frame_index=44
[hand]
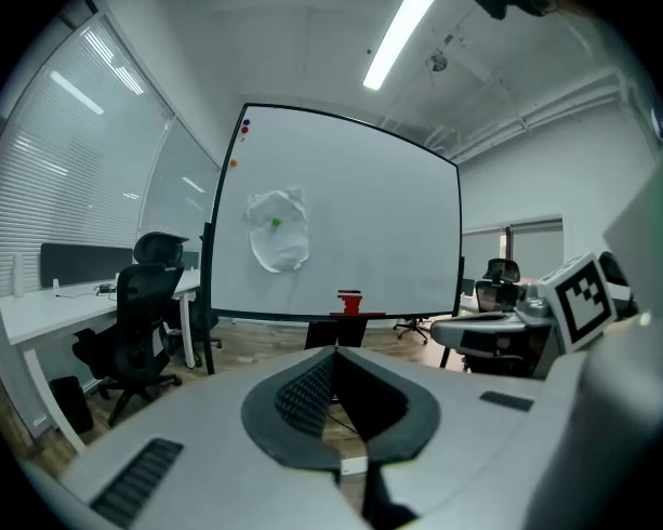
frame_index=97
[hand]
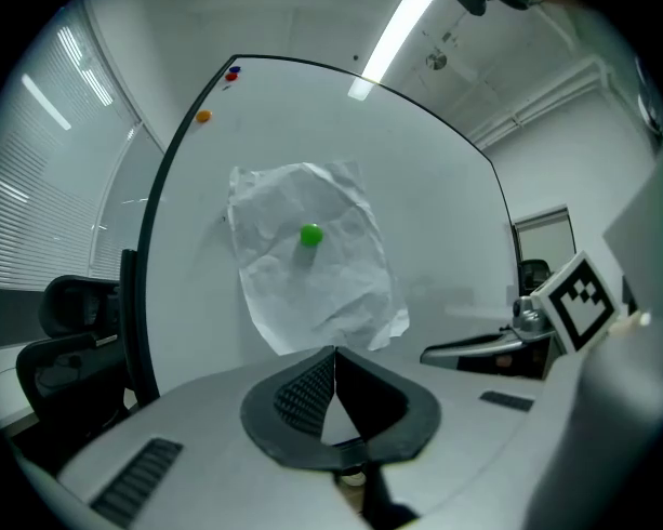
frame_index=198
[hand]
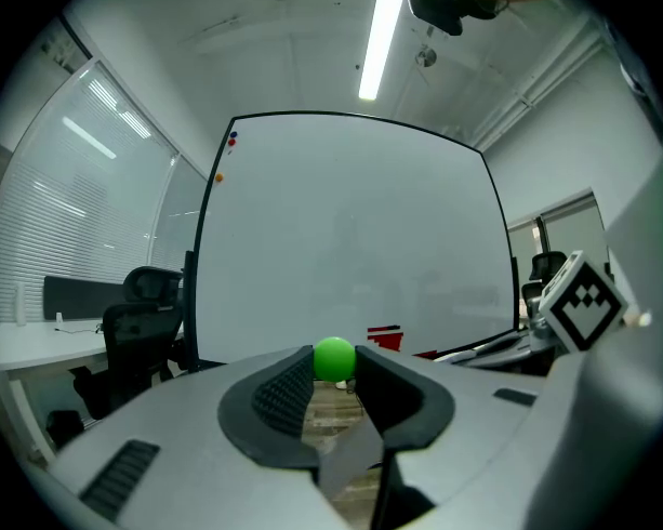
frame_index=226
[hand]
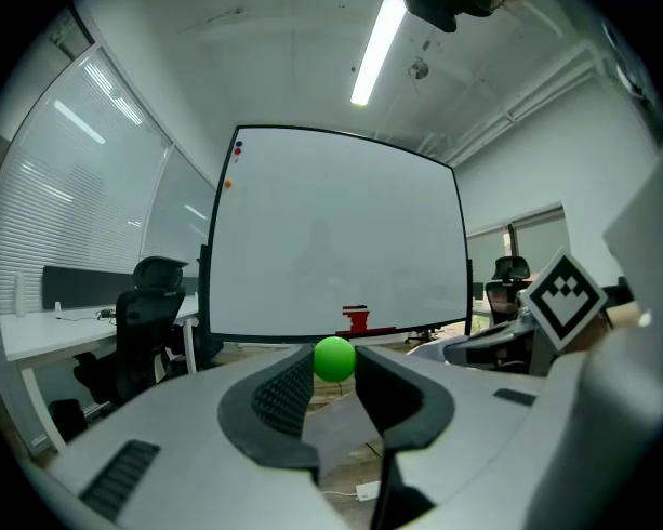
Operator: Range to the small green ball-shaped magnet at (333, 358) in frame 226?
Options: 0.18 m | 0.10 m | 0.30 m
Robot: 0.10 m
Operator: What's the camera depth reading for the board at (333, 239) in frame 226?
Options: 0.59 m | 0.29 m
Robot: 0.59 m
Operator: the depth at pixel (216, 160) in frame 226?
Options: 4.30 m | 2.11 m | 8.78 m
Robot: 2.11 m
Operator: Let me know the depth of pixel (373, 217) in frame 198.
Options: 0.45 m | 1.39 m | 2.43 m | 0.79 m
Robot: 0.45 m
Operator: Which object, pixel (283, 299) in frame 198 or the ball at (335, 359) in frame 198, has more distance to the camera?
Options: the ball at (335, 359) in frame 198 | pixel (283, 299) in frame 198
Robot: pixel (283, 299) in frame 198
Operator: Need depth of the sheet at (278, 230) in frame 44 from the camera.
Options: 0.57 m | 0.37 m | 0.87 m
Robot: 0.57 m
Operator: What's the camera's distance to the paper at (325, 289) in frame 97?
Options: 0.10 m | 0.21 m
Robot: 0.21 m
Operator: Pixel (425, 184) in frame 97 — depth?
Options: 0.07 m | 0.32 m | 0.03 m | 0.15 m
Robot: 0.32 m
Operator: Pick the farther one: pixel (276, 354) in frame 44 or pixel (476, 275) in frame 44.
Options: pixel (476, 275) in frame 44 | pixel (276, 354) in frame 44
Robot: pixel (476, 275) in frame 44
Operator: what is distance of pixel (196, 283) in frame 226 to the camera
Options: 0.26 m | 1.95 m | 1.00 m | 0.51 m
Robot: 1.95 m
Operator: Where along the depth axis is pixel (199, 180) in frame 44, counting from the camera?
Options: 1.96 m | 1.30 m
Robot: 1.96 m
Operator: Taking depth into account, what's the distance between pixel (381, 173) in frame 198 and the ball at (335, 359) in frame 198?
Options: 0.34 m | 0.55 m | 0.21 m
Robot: 0.55 m
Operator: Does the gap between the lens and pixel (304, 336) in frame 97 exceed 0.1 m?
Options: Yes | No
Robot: Yes
